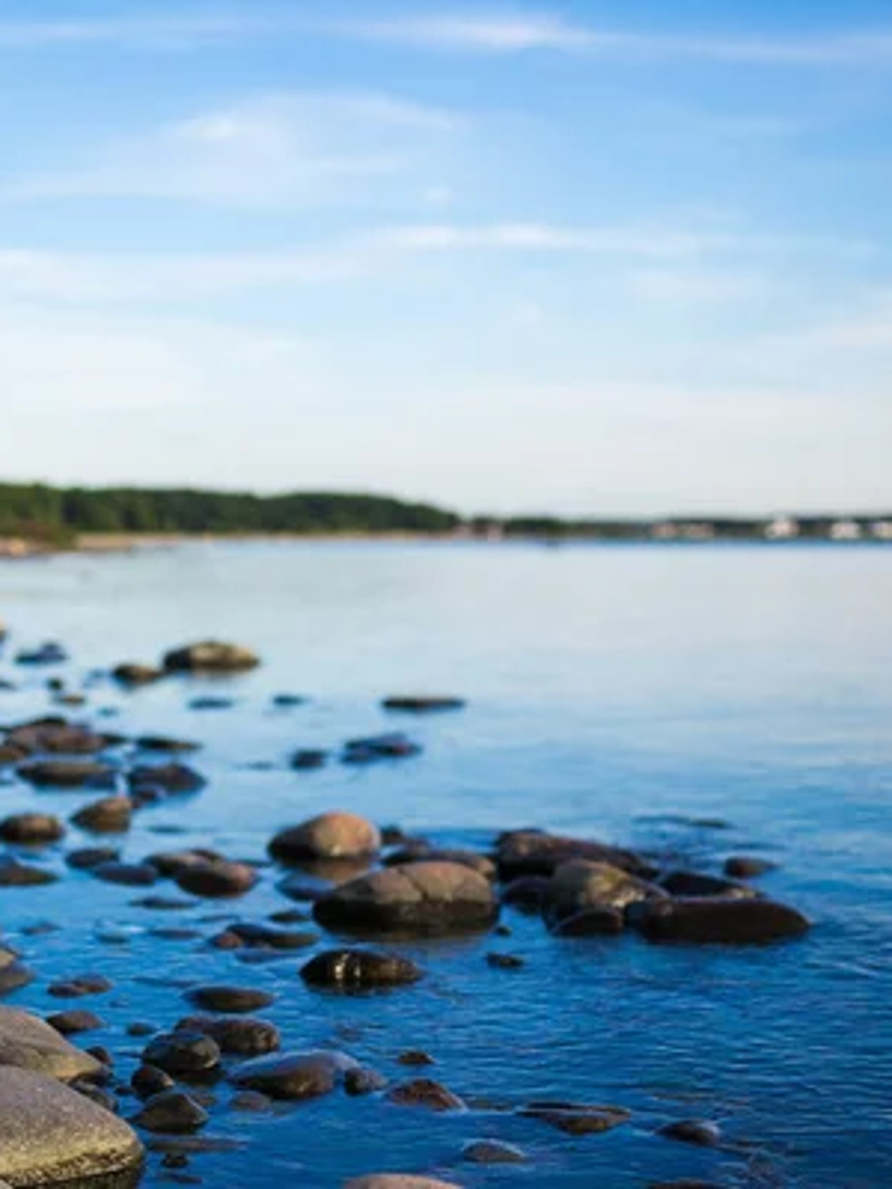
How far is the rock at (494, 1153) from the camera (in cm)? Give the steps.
Edge pixels: (462, 1153), (525, 1153)
True size: about 22.7 cm
Size in pixels = 525 - 462 = 63 px
Focal length: about 1590 px
Distance = focal length * true size / size in pixels = 1590 * 22.7 / 63 = 572.9 cm
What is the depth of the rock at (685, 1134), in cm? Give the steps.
Edge pixels: (658, 1128), (720, 1138)
True size: about 23.4 cm
Size in pixels = sqrt((720 - 658)^2 + (1138 - 1128)^2) = 63 px
Distance = focal length * true size / size in pixels = 1590 * 23.4 / 63 = 590.6 cm
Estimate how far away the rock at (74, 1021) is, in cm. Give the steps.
Edge pixels: (50, 1026), (99, 1017)
True size: about 21.9 cm
Size in pixels = sqrt((99 - 50)^2 + (1026 - 1017)^2) = 50 px
Distance = focal length * true size / size in pixels = 1590 * 21.9 / 50 = 696.4 cm
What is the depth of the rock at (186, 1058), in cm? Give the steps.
Edge pixels: (142, 1051), (221, 1061)
True size: about 32.6 cm
Size in pixels = sqrt((221 - 142)^2 + (1061 - 1051)^2) = 80 px
Distance = focal length * true size / size in pixels = 1590 * 32.6 / 80 = 647.9 cm
